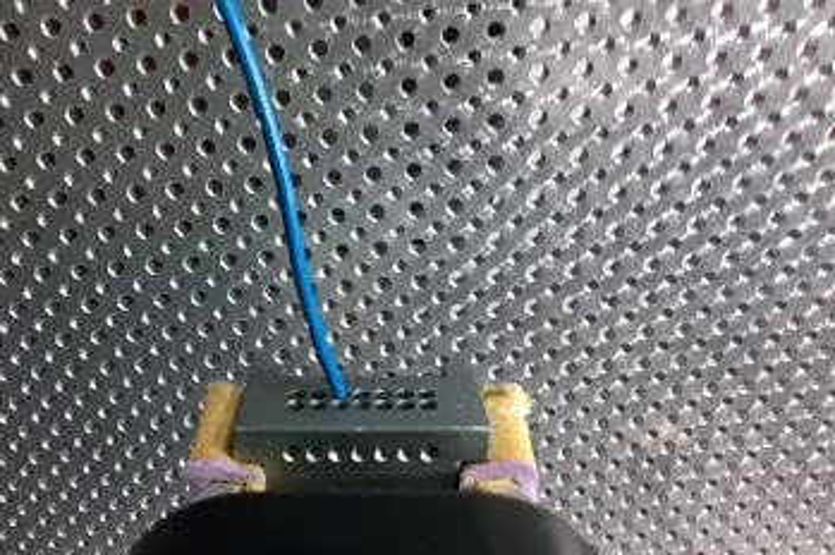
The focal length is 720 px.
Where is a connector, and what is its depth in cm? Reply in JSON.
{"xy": [360, 412], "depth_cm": 11.5}
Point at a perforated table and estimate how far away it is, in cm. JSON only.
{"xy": [623, 238], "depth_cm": 37.0}
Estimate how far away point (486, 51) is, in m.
0.33
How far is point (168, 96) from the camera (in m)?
0.34
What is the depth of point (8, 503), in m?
0.46
